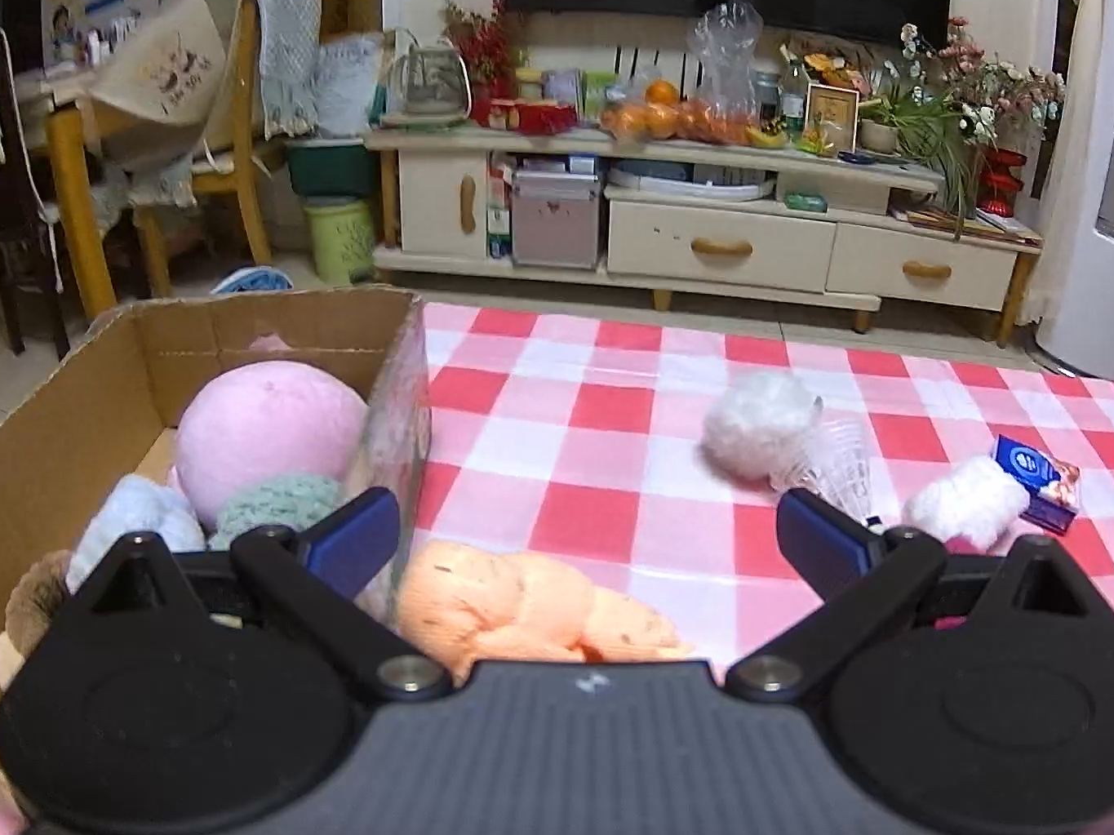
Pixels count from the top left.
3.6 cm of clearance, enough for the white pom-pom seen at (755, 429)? no
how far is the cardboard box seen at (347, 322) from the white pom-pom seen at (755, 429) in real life The 3D distance between the white pom-pom seen at (755, 429) and the cardboard box seen at (347, 322) comes to 22.9 cm.
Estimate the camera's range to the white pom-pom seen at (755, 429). The camera is separated from the white pom-pom seen at (755, 429) by 31.6 cm.
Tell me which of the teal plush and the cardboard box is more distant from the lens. Ranking the teal plush and the cardboard box by depth, the farther comes out as the cardboard box.
